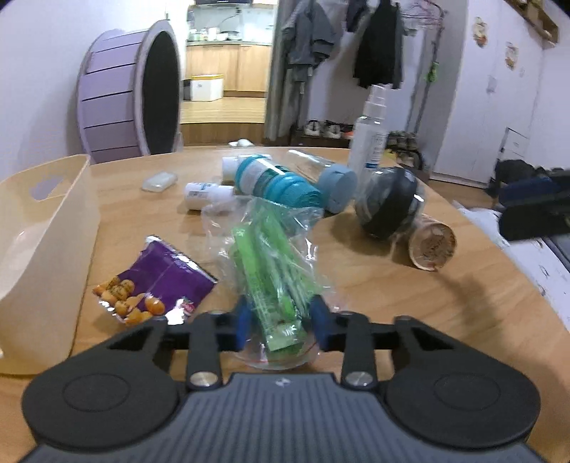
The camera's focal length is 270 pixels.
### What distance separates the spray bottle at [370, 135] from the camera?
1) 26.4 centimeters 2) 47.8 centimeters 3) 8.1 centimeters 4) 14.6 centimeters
1) 26.4 centimeters

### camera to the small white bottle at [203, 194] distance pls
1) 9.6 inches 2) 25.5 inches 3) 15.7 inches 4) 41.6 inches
1) 9.6 inches

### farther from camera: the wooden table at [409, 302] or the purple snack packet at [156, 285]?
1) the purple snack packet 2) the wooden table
2) the wooden table

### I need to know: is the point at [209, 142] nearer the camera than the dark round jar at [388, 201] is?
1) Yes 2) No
2) No

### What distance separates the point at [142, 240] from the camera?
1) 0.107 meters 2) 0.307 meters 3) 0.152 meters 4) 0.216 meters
4) 0.216 meters

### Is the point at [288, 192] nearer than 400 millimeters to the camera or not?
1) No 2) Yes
2) Yes

